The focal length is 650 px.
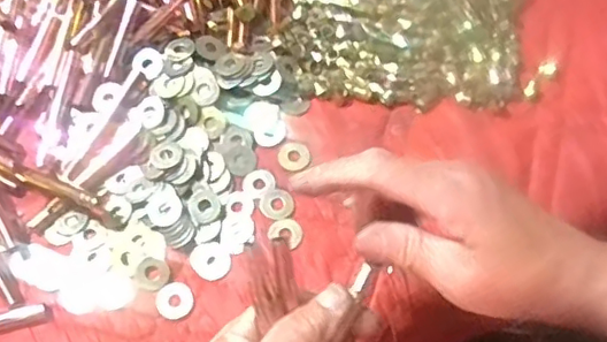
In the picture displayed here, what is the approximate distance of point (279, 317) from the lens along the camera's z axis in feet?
1.058

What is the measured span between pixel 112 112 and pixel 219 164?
87mm

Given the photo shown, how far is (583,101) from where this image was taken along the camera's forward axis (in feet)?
1.500

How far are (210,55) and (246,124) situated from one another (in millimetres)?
58

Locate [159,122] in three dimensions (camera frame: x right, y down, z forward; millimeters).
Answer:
(-101, -34, 456)

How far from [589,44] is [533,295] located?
262mm

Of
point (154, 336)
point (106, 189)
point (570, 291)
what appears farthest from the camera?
point (106, 189)

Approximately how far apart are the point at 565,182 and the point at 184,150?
10.09 inches

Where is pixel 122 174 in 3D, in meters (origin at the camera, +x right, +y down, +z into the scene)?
(-0.124, 0.002, 0.447)

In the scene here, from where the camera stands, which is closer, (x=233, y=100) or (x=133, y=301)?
(x=133, y=301)

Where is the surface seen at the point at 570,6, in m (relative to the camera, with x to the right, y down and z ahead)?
(0.205, -0.126, 0.500)

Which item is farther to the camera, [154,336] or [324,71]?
[324,71]

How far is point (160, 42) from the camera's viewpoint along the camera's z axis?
48.4cm

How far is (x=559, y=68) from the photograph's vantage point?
47.0 centimetres

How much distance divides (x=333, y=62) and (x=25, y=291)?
261mm

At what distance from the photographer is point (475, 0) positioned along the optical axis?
491 millimetres

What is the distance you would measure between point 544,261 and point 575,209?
152mm

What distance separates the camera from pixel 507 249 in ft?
0.972

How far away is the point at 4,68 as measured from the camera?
1.542 ft

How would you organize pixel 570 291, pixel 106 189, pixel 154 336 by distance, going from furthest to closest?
pixel 106 189 > pixel 154 336 > pixel 570 291

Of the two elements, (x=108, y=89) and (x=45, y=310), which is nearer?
(x=45, y=310)

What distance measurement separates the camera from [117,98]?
462 millimetres

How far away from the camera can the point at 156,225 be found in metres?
0.424
